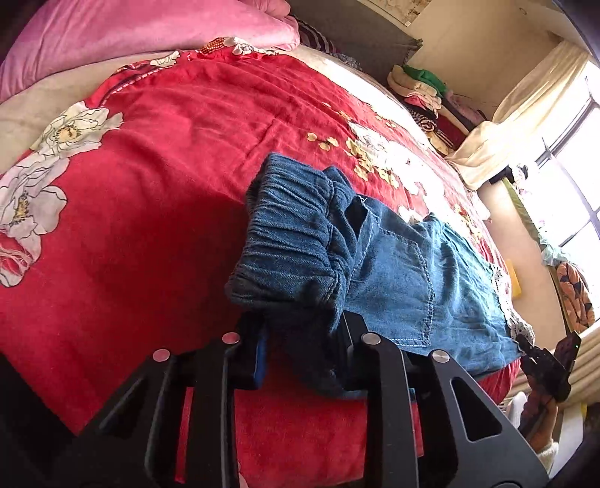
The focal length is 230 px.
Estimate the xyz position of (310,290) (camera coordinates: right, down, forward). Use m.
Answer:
(0.004, 0.020, 0.090)

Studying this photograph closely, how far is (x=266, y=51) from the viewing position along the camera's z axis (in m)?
0.421

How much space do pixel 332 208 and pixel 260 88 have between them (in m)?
0.243

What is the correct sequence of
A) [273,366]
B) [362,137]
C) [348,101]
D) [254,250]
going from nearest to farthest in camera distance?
[254,250] → [273,366] → [362,137] → [348,101]

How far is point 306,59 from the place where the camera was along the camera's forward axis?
29.28 inches

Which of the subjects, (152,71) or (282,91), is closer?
(152,71)

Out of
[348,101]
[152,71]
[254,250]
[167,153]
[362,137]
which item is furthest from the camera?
[348,101]

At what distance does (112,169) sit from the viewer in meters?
0.117

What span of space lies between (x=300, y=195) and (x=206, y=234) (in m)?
0.066

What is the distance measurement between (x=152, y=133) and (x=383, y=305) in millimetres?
231

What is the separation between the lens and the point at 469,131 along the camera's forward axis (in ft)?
4.626

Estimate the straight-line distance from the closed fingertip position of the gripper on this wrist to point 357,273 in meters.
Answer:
0.043

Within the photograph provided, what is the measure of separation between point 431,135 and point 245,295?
74.33 inches

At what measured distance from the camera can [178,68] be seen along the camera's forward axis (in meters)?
0.206

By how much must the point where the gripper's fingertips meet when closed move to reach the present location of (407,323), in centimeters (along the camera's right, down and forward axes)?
(8.2, 2.9, 2.3)

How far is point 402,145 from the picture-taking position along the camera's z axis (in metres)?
0.493

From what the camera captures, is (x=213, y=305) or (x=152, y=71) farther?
(x=152, y=71)

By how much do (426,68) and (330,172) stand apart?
2.334m

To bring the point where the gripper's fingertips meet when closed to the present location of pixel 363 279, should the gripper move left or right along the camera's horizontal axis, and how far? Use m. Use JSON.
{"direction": "right", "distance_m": 0.042}

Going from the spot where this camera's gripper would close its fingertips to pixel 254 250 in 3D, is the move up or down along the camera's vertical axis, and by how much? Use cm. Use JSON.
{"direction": "up", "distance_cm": 3.0}

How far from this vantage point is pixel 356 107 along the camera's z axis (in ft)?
1.570

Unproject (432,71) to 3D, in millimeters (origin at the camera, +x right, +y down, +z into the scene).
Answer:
(1242, -1574, 1463)

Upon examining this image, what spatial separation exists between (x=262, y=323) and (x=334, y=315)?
0.096 ft

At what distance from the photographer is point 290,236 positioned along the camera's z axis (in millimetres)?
99

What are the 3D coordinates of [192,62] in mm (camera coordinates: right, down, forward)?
(-146, -241, 220)

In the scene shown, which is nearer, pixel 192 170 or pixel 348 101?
pixel 192 170

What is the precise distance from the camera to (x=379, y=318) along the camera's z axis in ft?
0.470
